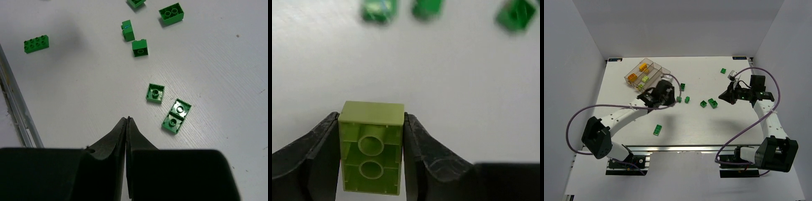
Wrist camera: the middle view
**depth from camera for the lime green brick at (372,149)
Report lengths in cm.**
The camera is 13.5 centimetres from the lime green brick at (372,149).

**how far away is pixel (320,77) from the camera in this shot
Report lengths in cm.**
It's about 27.3 centimetres away.

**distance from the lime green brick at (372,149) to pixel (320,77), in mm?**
162 millimetres

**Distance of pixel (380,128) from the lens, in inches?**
Depth: 5.1 inches.

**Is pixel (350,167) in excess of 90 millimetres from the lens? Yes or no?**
Yes.

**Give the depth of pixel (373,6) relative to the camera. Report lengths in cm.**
24.8 centimetres or so.

